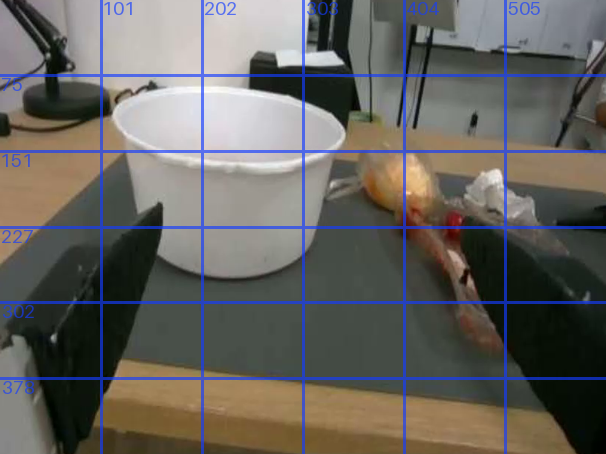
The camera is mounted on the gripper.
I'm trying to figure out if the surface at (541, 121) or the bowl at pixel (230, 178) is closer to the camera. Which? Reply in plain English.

That would be the bowl at pixel (230, 178).

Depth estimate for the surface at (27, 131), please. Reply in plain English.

It's about 52.7 cm away.

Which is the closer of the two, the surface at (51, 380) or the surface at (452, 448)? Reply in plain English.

The surface at (51, 380).

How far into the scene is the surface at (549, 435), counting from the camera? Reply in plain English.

It's 23.8 cm away.

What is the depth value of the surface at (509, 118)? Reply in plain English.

I'd estimate 302.2 cm.

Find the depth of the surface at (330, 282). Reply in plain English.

Approximately 33.5 cm.

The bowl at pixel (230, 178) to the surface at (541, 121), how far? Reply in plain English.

Straight line: 347.7 cm.

